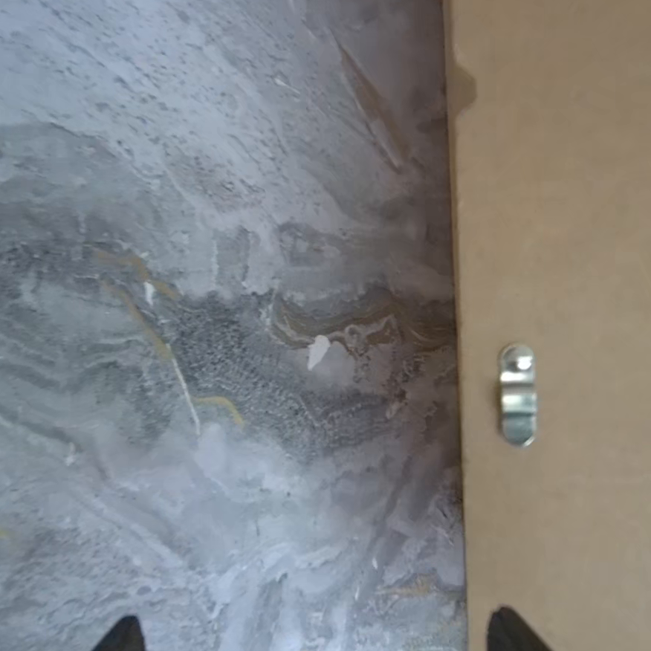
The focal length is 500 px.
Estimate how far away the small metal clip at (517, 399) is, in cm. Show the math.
Real size ≈ 2.3 cm
Edge pixels: (515, 345), (519, 446)
Apparent size = sqrt((519 - 515)^2 + (446 - 345)^2) = 101 px
Distance from the camera = focal length * real size / apparent size = 500 * 2.3 / 101 = 11.4 cm
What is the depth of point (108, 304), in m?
0.158
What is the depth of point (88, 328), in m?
0.155
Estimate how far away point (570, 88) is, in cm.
11.5
